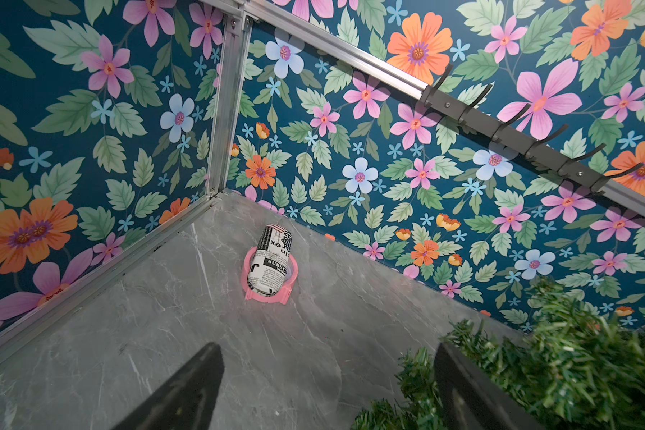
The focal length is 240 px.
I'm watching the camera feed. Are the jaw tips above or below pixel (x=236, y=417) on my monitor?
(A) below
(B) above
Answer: B
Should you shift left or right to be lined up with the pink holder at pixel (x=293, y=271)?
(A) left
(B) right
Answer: A
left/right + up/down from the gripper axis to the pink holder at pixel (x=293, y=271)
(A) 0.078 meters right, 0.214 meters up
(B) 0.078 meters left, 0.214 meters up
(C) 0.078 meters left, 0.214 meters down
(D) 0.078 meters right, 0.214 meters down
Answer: C
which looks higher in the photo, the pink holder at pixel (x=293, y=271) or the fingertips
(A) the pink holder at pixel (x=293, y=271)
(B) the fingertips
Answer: A
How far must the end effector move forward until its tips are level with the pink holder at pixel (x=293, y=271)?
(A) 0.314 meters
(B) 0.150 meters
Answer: A
